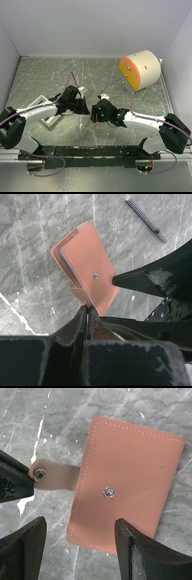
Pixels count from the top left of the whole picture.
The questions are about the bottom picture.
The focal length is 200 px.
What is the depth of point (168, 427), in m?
0.16
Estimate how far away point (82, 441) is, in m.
0.19
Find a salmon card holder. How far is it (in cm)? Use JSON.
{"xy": [129, 473], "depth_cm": 15.1}
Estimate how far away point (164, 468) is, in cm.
15.0
